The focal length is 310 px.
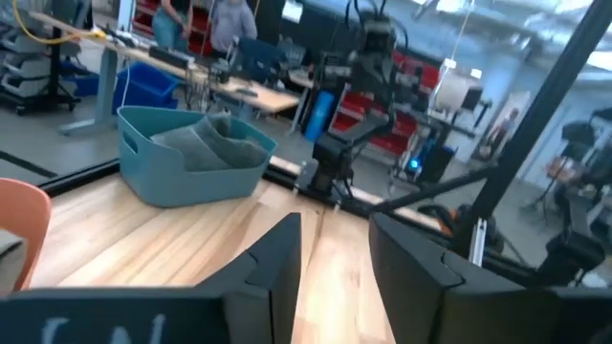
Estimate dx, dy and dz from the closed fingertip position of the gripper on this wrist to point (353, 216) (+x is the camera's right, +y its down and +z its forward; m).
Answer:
(0.097, 0.081, 0.636)

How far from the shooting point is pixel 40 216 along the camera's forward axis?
0.275 m

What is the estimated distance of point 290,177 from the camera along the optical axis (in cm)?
79.9

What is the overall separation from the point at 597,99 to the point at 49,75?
5.700m

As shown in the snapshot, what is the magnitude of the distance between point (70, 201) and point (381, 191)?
3375 millimetres

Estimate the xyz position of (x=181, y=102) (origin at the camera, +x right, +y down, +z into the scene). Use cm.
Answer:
(-121.1, -68.8, 293.1)

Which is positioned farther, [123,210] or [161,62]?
[161,62]

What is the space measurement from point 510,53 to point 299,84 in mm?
2756

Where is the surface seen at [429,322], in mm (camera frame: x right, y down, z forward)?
(25, 31, 64)

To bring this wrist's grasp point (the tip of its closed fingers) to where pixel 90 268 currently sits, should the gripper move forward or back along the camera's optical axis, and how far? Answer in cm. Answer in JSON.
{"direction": "forward", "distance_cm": 24.9}

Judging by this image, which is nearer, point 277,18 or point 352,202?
point 352,202

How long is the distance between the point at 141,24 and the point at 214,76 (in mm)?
2600

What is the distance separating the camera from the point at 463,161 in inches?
151.18

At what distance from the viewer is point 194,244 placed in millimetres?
462

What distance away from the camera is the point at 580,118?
150.93 inches

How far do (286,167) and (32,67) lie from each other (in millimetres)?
2641

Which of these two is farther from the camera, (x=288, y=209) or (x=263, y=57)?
(x=263, y=57)

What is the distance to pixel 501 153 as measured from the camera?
0.665 meters

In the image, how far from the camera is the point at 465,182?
69.0 cm

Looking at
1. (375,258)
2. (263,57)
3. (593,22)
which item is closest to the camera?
(375,258)

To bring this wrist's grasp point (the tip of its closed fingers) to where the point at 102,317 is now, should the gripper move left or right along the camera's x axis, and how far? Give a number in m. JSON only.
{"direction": "left", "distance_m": 0.034}

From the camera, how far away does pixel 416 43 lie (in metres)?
4.170

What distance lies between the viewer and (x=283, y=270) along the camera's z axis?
0.072m

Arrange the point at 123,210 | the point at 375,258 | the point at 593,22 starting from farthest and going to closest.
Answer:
the point at 593,22
the point at 123,210
the point at 375,258

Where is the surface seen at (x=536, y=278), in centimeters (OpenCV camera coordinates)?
(52.6, 23.9, 70.6)

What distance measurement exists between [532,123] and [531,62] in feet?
13.971

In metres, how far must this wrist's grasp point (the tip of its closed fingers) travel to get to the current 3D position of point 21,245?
0.199
